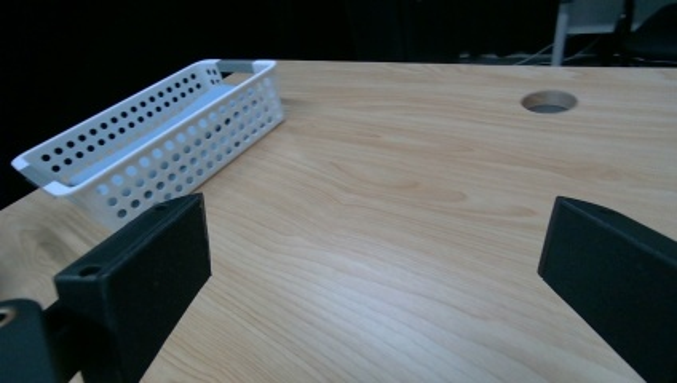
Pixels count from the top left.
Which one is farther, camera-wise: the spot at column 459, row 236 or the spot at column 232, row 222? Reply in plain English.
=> The spot at column 232, row 222 is the farther one.
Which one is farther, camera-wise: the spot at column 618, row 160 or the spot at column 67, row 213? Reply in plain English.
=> The spot at column 67, row 213 is the farther one.
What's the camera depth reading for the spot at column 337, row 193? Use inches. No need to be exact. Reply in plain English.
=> That's 12 inches.
